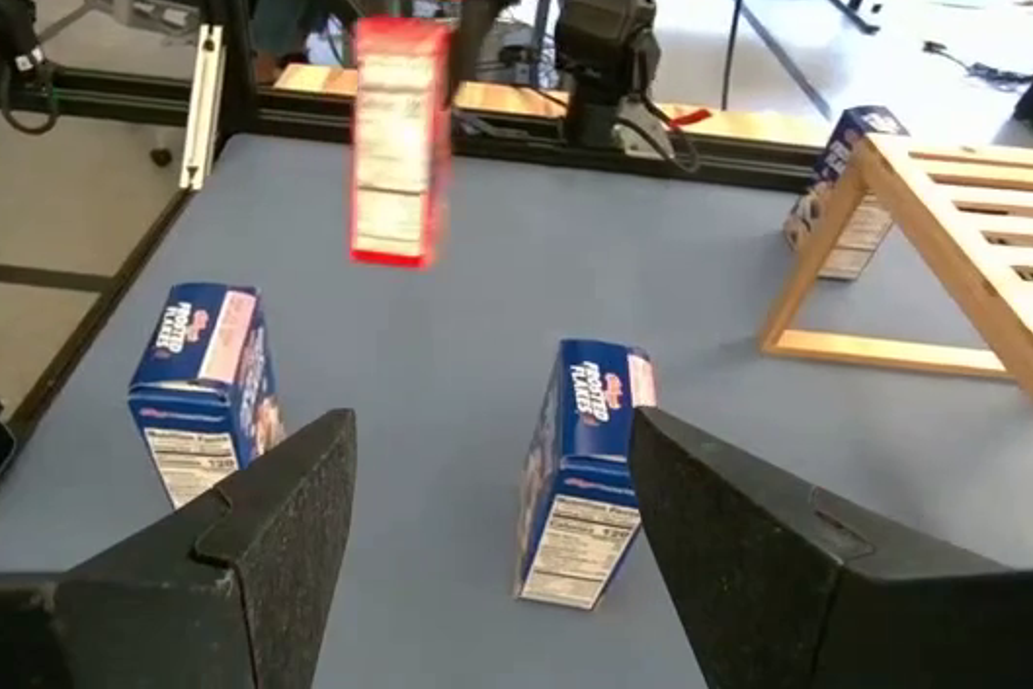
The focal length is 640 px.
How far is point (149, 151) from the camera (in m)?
2.029
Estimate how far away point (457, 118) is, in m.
0.632
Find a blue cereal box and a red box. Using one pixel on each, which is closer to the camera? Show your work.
Blue cereal box: at (869, 120), depth ~ 49.4 cm
Red box: at (401, 125), depth ~ 31.1 cm
Depths: 31.1 < 49.4
Closer to the camera: red box
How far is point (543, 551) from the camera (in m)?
0.291
